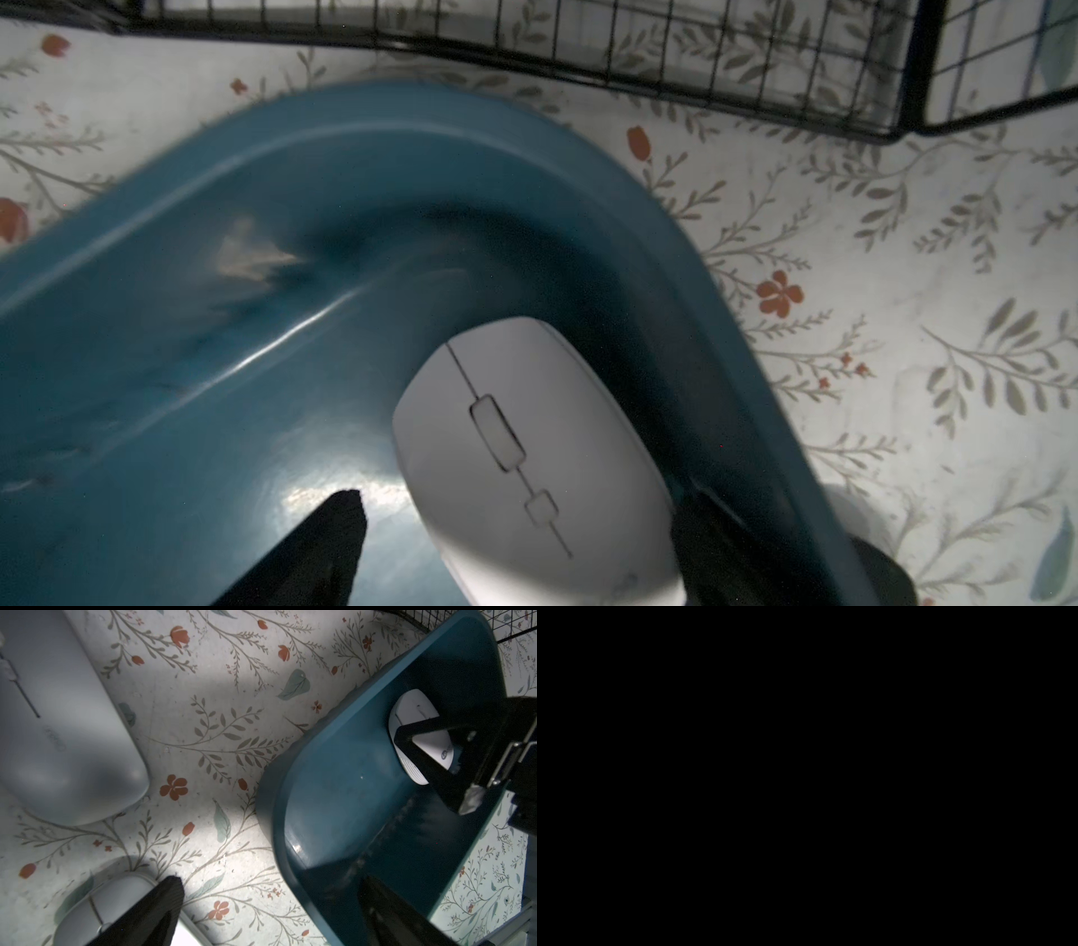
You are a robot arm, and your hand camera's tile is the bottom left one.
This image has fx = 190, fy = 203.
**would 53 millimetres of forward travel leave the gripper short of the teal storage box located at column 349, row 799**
Yep.

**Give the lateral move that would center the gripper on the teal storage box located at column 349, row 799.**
Right: 79 millimetres.

